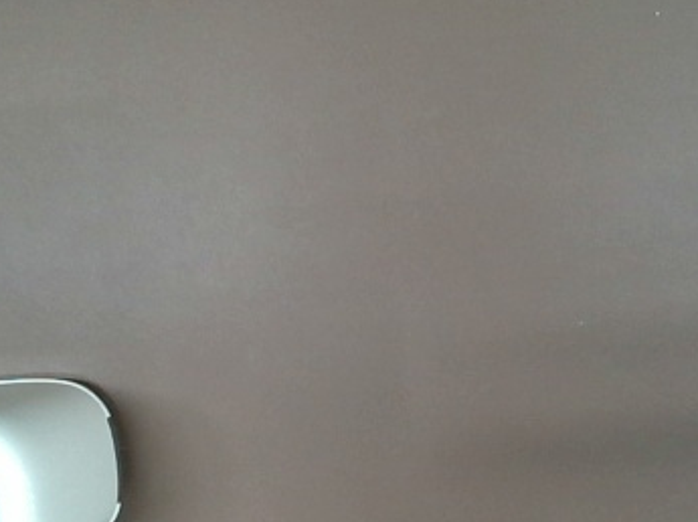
Could you tell me how far apart the point at (415, 233) and the point at (357, 168) really are (m)? Digits only.
0.068
I want to know how far the point at (324, 340) is from the camera. (Unit: m) Digits only.
0.619
What's the depth of the point at (415, 233) in this frame (m)? Digits only.
0.619
Am I right that the point at (357, 168) is closer to the camera than the point at (29, 488), or not? True or false?
false
